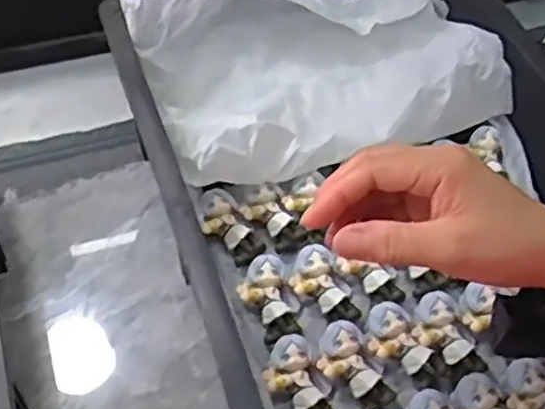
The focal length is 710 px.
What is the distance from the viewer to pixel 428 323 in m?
0.469

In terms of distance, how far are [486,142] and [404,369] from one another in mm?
193

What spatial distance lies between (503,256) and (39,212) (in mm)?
366

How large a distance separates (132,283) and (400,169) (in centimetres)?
24.6

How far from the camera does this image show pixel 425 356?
0.452 meters

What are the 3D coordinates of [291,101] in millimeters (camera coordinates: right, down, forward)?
(15, -78, 554)

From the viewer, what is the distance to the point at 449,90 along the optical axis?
52.7 cm

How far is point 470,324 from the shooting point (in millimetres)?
469

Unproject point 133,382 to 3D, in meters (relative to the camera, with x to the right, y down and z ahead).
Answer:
(-0.093, 0.120, 0.475)

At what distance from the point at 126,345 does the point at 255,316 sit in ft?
0.302

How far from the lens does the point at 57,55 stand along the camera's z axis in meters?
0.661

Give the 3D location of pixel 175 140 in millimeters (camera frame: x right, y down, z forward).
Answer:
(-71, -46, 527)

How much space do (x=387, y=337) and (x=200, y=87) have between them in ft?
0.860

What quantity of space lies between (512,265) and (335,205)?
0.301 feet

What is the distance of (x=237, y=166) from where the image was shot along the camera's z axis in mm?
507

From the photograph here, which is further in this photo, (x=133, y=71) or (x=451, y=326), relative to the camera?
(x=133, y=71)

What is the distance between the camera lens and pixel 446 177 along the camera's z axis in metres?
0.352

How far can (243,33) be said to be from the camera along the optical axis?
587 mm

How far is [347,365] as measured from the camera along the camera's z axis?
44.8cm

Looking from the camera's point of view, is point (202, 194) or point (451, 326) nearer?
point (451, 326)

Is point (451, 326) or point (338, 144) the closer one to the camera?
point (451, 326)
